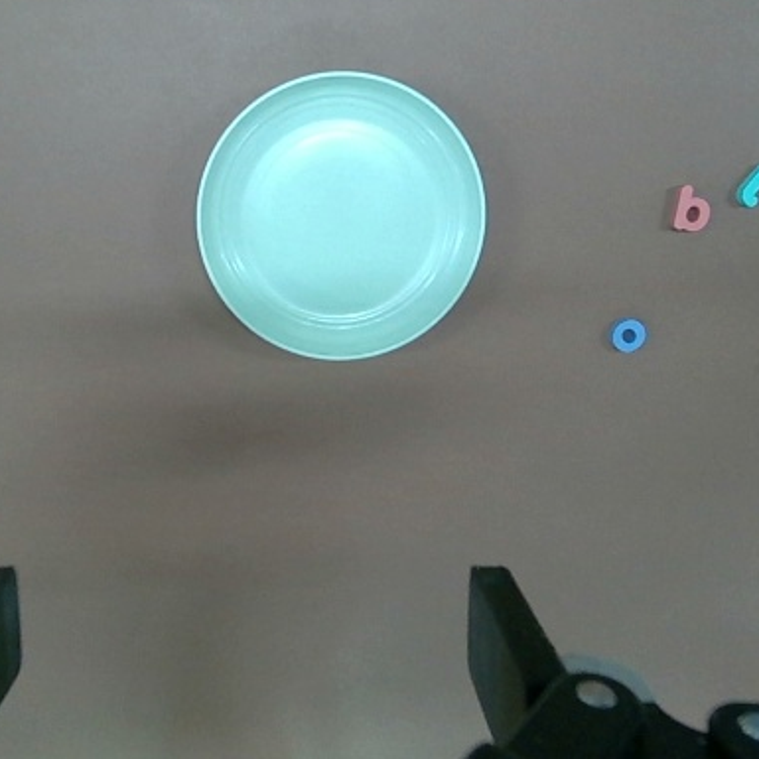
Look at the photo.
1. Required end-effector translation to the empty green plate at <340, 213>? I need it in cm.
Right 4.2 centimetres, up 8.6 centimetres, forward 38.6 centimetres
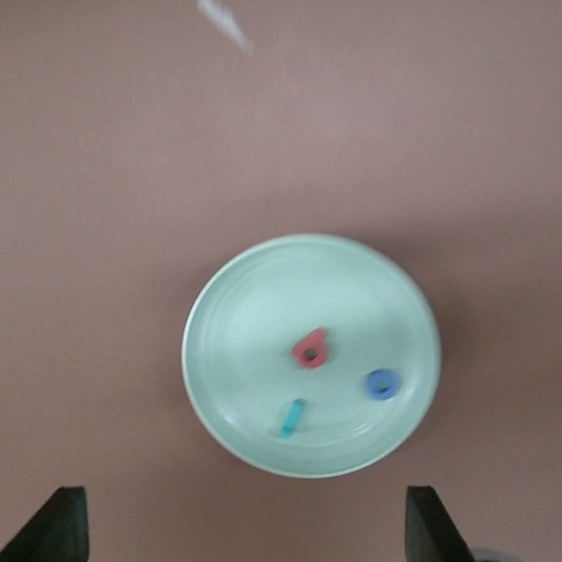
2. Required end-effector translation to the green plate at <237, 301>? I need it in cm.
Left 2.6 centimetres, up 3.3 centimetres, forward 26.7 centimetres
